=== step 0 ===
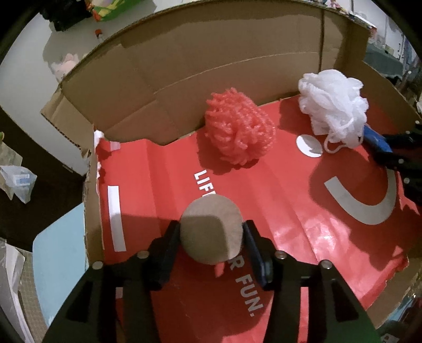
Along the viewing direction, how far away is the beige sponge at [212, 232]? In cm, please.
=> 12
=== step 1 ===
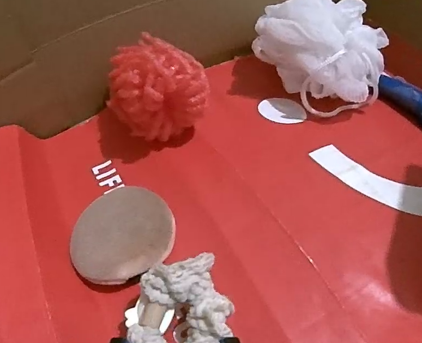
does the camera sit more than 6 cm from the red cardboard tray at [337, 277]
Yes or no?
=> yes
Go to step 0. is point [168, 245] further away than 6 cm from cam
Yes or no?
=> yes
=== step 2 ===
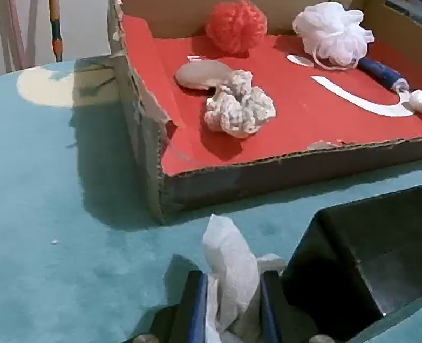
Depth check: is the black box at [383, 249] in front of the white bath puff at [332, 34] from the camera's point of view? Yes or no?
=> yes
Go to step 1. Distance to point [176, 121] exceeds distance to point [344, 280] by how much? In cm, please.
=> 5
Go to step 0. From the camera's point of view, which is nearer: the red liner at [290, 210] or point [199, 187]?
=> red liner at [290, 210]
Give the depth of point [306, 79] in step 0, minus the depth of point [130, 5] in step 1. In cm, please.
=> -8
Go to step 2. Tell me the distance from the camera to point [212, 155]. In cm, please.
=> 20
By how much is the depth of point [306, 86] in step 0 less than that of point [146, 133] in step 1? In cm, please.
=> 7
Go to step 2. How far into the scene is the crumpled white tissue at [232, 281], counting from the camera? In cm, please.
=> 11
